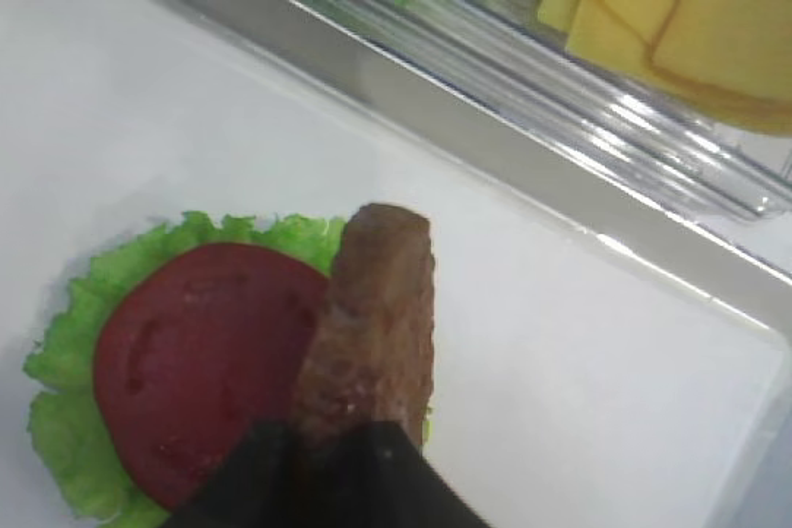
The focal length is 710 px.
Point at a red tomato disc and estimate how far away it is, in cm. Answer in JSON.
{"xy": [202, 347], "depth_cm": 20.9}
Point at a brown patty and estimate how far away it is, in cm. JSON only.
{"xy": [364, 372], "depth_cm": 11.6}
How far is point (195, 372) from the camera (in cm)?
20.9
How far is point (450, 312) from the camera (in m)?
0.24
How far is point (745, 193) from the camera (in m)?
0.20
